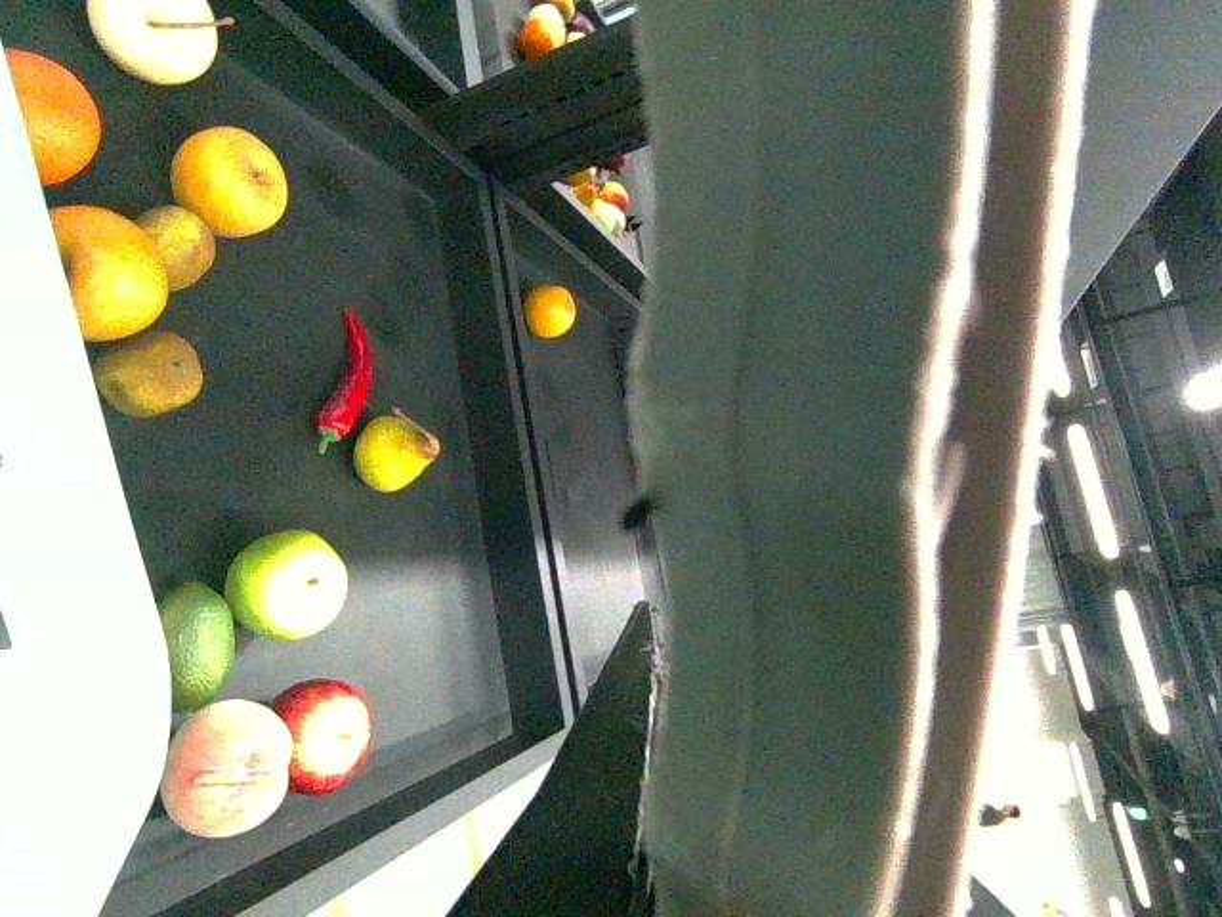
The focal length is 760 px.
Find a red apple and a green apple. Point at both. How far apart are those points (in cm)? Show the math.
Red apple: at (325, 711), depth ≈ 52.7 cm
Green apple: at (287, 583), depth ≈ 52.5 cm
Offset in the image plane ≈ 9.3 cm
Depth offset = 52.7 - 52.5 = 0.2 cm
Straight-line distance = sqrt(offset in the image plane^2 + depth offset^2) = sqrt(9.3^2 + 0.2^2) = 9.3 cm
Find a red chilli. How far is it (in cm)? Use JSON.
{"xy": [350, 396], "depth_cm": 67.9}
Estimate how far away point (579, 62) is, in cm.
86.6
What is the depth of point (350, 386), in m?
0.683
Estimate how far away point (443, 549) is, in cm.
79.2
